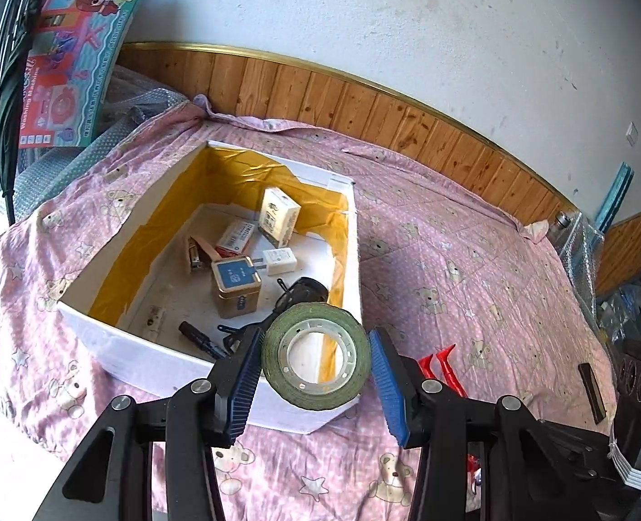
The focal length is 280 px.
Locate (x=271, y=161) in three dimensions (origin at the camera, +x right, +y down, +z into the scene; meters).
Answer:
(-0.068, -0.138, 0.368)

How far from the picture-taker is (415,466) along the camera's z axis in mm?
233

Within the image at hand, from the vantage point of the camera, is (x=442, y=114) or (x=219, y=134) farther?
(x=442, y=114)

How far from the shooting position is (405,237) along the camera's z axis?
54.3 centimetres

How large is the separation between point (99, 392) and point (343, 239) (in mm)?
324

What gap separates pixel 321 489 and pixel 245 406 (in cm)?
20.1

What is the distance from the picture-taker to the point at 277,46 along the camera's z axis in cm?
56.5

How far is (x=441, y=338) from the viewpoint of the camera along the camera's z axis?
0.38 meters

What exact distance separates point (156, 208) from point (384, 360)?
288 millimetres

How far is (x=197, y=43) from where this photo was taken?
1.767ft

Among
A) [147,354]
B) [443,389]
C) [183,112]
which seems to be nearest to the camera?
[443,389]

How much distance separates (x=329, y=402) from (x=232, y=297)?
0.20m

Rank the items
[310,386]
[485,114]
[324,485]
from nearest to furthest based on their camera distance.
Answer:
[310,386] < [324,485] < [485,114]

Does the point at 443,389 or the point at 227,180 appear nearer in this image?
the point at 443,389

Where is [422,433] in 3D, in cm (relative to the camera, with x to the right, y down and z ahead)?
(2.8, 4.8, 6.3)

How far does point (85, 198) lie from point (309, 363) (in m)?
0.42

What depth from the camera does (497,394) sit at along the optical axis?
1.076 ft

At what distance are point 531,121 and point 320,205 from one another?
0.79 metres

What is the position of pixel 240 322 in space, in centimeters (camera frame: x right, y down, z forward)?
(-9.2, 7.1, 30.5)

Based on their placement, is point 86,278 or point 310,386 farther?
point 86,278

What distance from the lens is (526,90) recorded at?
1.813 feet

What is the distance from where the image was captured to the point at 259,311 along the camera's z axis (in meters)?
0.33

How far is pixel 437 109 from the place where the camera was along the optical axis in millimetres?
656
